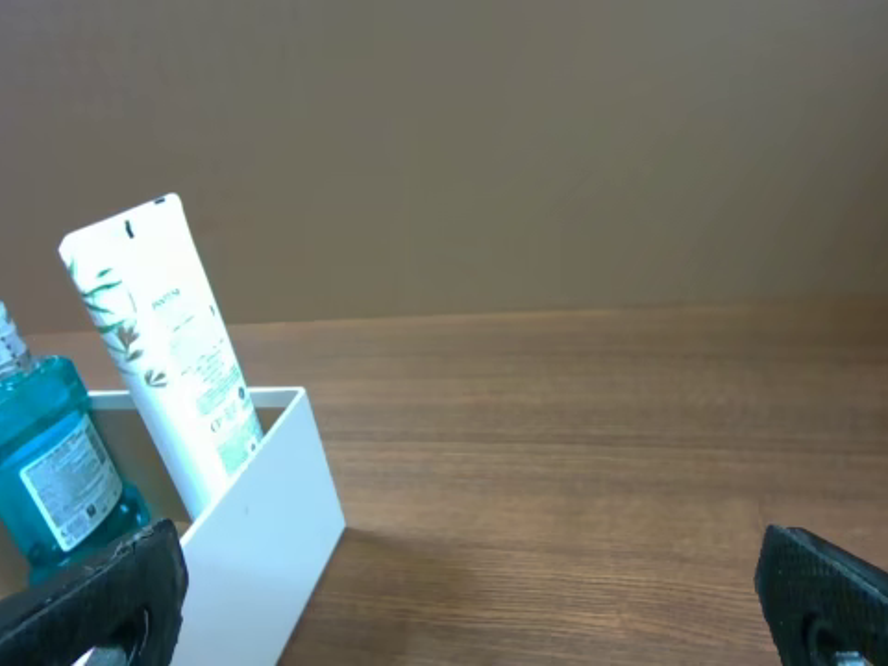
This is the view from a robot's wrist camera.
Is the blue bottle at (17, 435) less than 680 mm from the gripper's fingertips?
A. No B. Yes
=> B
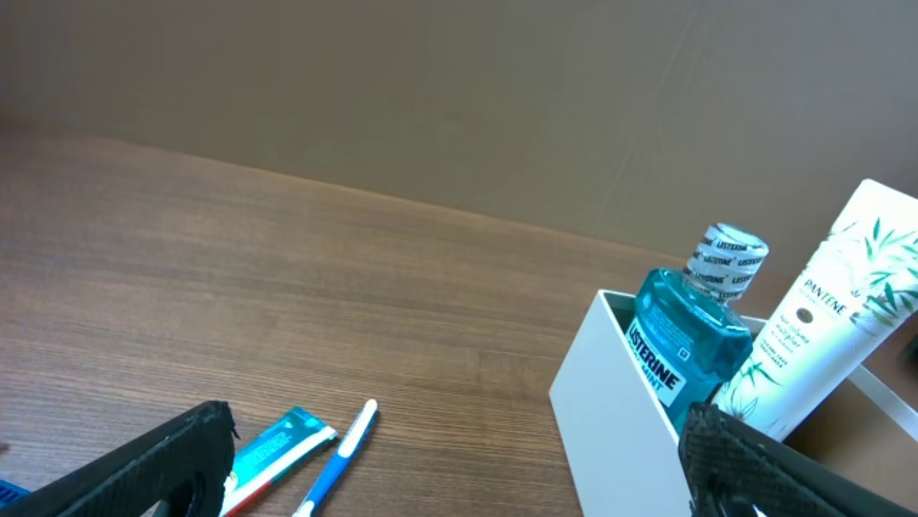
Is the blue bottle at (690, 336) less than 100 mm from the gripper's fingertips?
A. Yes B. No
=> B
